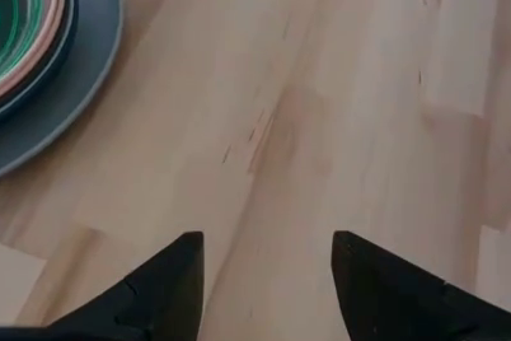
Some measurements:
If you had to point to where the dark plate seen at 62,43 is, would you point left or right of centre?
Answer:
left
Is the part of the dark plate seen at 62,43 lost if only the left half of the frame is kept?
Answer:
no
